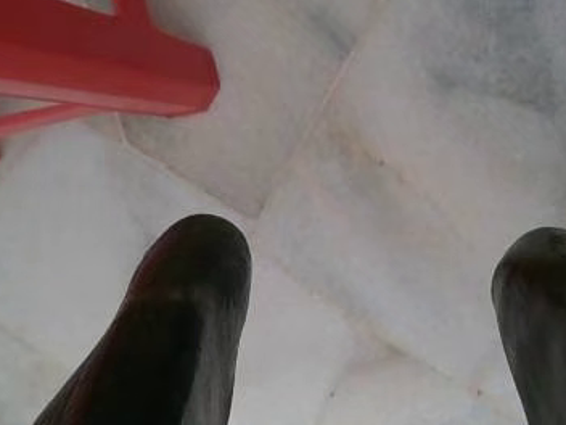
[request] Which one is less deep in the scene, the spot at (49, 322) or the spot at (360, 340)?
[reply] The spot at (360, 340), I think.
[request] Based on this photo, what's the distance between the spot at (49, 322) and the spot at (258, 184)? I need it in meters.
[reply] About 0.318 m apart.
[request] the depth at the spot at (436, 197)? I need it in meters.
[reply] Looks like 0.608 m.
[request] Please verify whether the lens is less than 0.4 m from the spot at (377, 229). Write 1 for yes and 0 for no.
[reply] 0
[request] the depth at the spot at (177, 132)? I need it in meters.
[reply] It's roughly 0.679 m from the lens.
